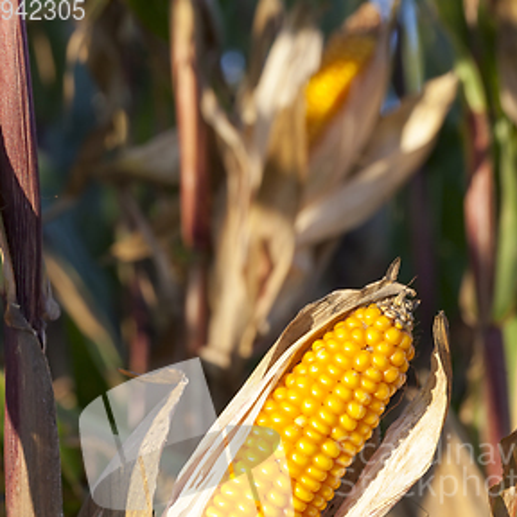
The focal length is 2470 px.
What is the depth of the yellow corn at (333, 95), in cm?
149.6
